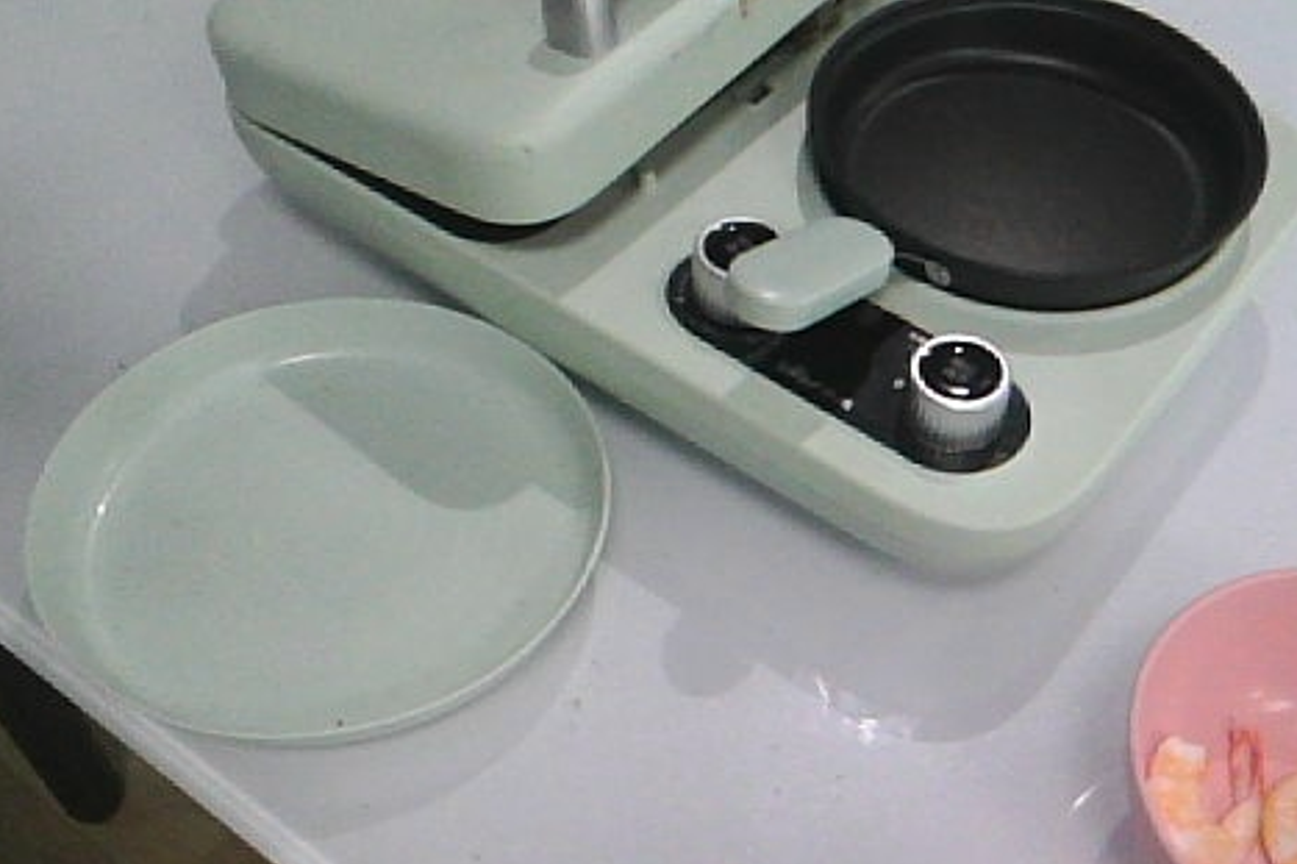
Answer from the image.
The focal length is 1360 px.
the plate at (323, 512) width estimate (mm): 181
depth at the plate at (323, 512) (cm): 46.8
